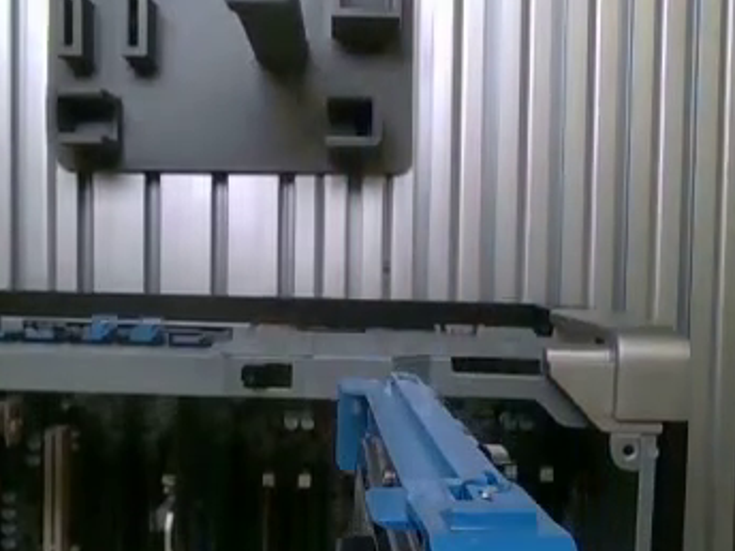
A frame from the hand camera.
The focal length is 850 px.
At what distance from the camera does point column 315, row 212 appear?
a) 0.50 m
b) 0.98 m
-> a
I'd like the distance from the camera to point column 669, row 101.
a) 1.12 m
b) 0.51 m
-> b
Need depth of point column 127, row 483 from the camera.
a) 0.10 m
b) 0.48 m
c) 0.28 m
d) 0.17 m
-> b
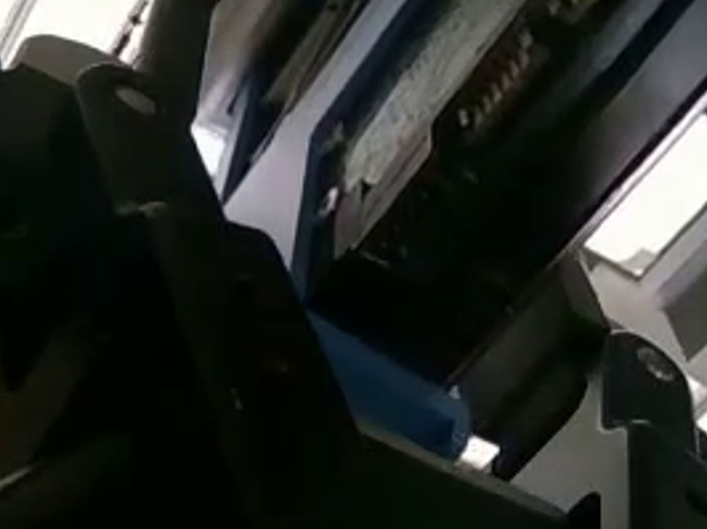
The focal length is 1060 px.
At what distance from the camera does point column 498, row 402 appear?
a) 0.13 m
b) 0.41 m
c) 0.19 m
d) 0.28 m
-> a
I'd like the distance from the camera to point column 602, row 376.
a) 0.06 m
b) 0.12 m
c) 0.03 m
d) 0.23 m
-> b
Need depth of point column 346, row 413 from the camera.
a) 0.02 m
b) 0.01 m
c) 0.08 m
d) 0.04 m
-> c
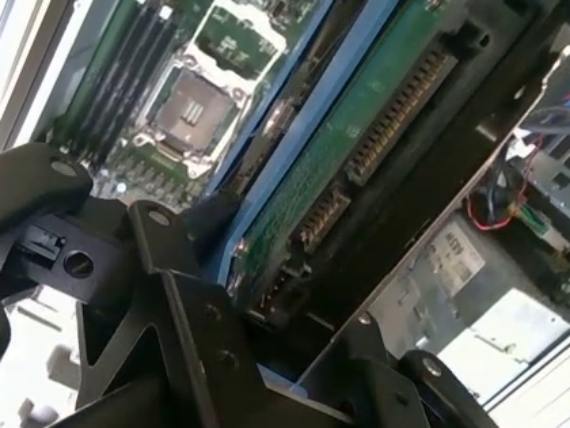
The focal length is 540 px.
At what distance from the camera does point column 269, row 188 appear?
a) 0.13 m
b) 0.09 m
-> a
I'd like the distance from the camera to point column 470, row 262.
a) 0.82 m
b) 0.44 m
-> b
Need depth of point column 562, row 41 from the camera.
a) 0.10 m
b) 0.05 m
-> a
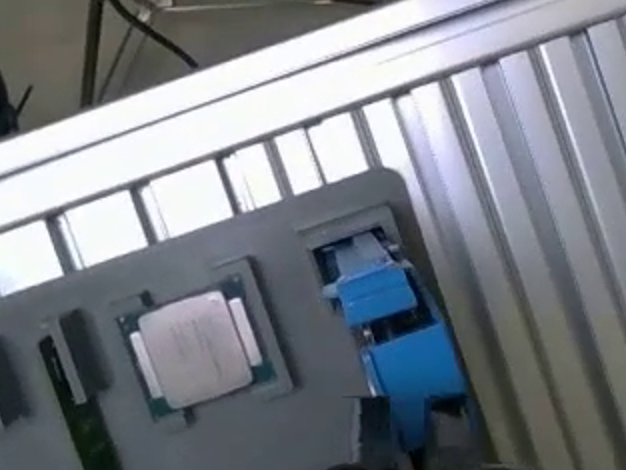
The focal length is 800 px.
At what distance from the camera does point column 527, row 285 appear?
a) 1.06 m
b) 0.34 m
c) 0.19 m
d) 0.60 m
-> b
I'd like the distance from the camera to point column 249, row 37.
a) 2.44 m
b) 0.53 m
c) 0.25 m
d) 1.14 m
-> d
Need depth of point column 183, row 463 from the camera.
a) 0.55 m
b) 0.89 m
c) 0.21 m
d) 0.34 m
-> d
